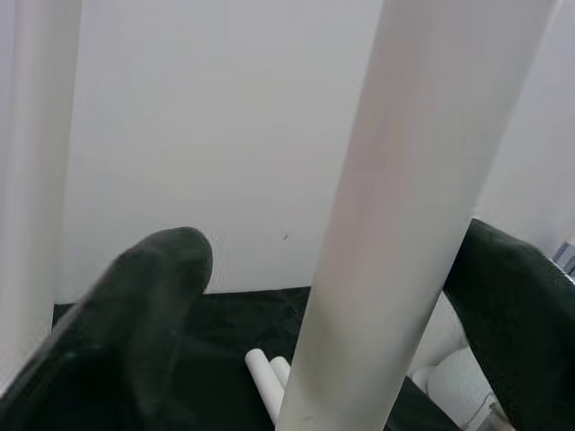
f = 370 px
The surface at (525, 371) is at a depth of 6.5 centimetres.
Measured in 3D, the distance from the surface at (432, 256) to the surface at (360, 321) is 2.1 centimetres.
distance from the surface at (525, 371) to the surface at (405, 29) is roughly 6.7 centimetres
